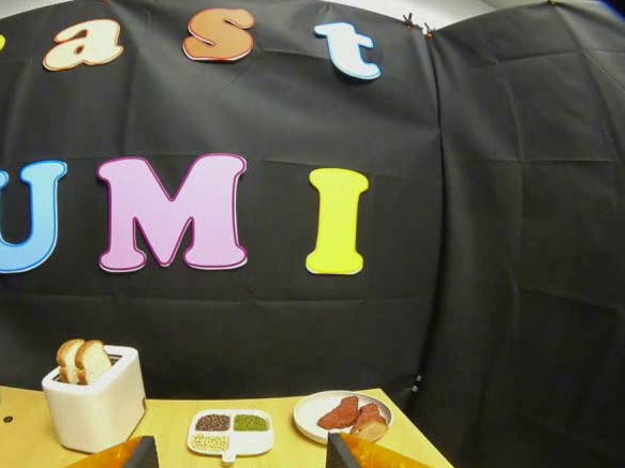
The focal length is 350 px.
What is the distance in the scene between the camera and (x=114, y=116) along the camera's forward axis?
0.723 meters

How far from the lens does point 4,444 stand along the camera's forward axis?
12.87 inches

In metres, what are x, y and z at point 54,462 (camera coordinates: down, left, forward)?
(0.426, 0.419, 0.334)

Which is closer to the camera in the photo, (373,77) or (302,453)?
(302,453)

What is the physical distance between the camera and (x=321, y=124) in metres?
0.938

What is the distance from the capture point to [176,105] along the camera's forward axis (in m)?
0.785

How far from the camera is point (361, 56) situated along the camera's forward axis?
40.38 inches

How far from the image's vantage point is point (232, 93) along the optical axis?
0.845m

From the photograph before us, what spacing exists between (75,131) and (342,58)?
2.702ft

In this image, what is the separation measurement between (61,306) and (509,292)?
1.182m

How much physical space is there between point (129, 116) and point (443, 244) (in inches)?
39.06

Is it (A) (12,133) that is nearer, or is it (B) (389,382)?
(A) (12,133)

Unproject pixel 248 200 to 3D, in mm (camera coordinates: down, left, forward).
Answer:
(-95, 155, 844)

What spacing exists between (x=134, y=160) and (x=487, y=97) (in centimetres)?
110.1

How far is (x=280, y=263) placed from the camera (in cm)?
86.4

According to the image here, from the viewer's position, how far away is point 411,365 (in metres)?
1.008

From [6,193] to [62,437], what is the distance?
66.9 cm

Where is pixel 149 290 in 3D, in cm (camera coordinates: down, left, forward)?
(14.5, 38.1, 74.0)

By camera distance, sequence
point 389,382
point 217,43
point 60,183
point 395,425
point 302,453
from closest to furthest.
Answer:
point 302,453 < point 395,425 < point 60,183 < point 217,43 < point 389,382

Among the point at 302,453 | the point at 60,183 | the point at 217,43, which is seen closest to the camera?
the point at 302,453

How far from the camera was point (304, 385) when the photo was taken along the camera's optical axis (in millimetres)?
870

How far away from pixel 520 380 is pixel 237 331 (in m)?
0.800

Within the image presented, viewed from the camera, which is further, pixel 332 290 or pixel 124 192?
pixel 332 290
